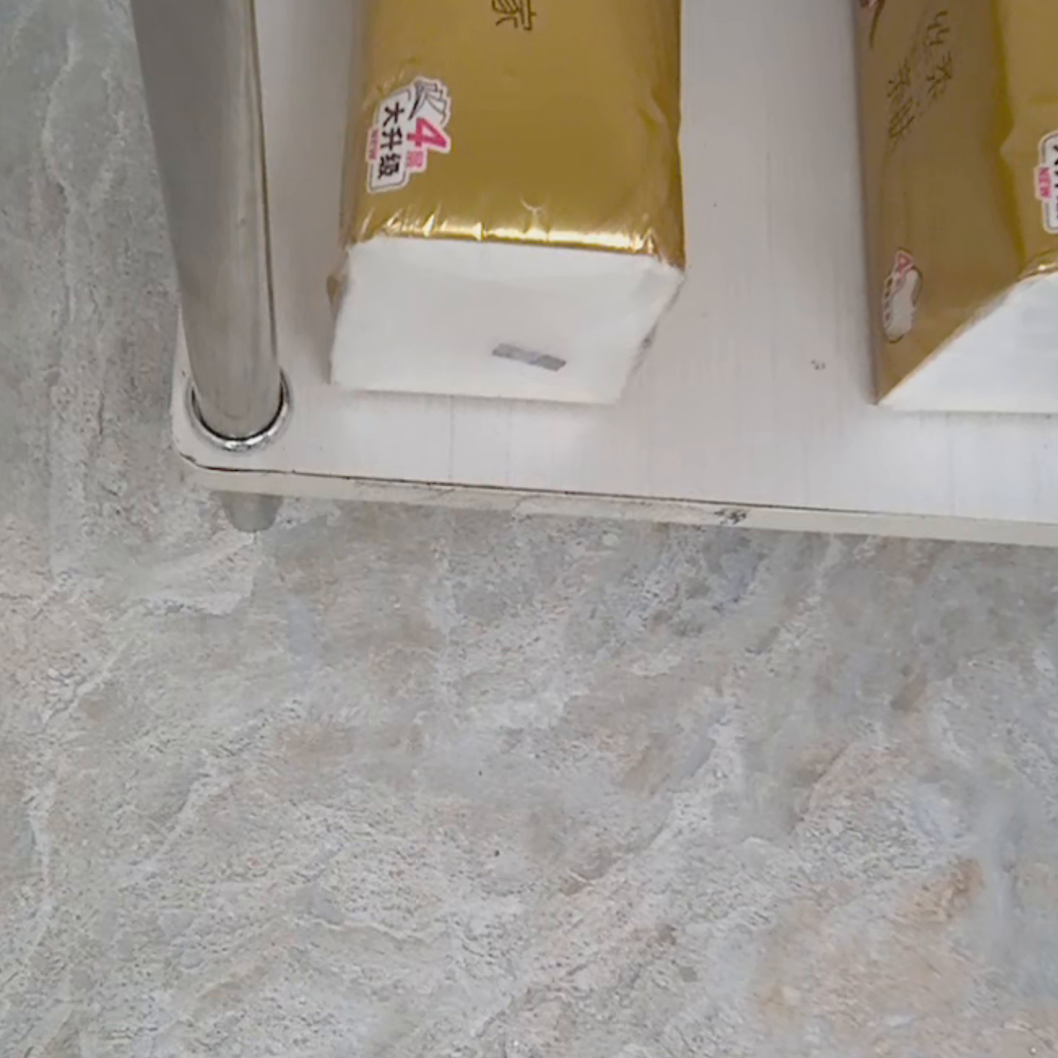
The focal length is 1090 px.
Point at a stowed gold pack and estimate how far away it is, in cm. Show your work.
Pixel: (519, 203)
Opposite edges: (357, 30), (678, 51)
Apparent size = sqrt((678 - 357)^2 + (51 - 30)^2) = 322 px
True size ≈ 7.6 cm
Distance from the camera = focal length * true size / apparent size = 1090 * 7.6 / 322 = 25.7 cm
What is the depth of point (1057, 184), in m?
0.256
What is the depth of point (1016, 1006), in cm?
35.3
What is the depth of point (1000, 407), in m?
0.316
